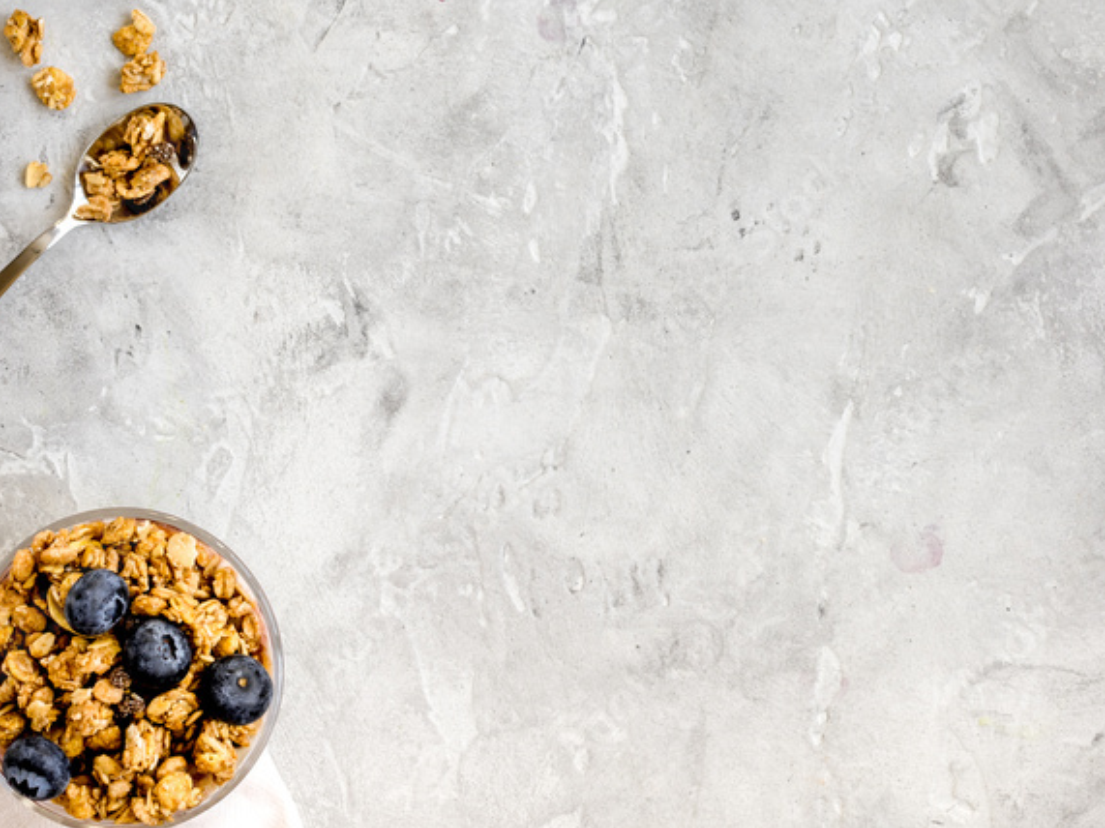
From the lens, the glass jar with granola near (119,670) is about 55.7 centimeters away.
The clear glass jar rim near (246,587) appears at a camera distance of 59.0 centimeters.
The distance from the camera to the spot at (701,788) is 65.2 centimeters.
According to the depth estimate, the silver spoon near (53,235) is 62.7 centimeters from the camera.
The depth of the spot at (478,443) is 64.7 centimeters.
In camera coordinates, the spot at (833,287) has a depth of 65.5 centimeters.
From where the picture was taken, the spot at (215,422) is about 64.1 centimeters away.
